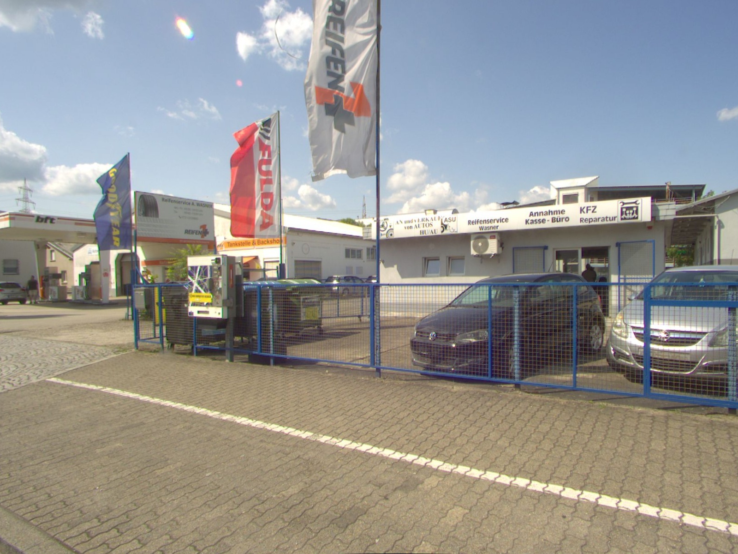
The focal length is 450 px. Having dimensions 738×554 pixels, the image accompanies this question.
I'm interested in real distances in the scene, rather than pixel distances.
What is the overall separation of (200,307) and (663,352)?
6966 millimetres

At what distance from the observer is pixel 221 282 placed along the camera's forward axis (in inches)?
302

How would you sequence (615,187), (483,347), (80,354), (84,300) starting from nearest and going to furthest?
(483,347)
(80,354)
(84,300)
(615,187)

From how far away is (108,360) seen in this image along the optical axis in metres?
8.31

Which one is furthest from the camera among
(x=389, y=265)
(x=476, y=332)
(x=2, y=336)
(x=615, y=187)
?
(x=615, y=187)

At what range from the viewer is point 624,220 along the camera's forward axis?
12046 mm

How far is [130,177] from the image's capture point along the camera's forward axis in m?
17.8

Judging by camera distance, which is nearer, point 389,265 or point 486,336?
point 486,336

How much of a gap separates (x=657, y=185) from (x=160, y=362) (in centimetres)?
7519

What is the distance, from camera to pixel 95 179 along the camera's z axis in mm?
17334

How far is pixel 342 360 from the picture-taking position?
26.7 feet

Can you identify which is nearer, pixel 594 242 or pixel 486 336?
pixel 486 336

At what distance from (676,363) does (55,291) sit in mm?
37076

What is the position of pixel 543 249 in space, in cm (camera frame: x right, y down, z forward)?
(549, -82, 1396)

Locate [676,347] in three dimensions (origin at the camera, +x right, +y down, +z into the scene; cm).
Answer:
(355, 78, 502)

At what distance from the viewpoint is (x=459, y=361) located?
5982 mm

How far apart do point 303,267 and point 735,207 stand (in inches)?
1077

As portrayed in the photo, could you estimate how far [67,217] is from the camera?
89.0 ft

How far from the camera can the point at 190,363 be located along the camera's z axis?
25.4 feet

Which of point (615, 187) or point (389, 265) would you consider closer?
point (389, 265)

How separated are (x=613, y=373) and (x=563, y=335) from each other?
6.90ft

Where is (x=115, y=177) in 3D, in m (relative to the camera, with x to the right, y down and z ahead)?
(-9.60, -3.65, 17.86)

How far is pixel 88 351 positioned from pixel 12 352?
1.48 metres
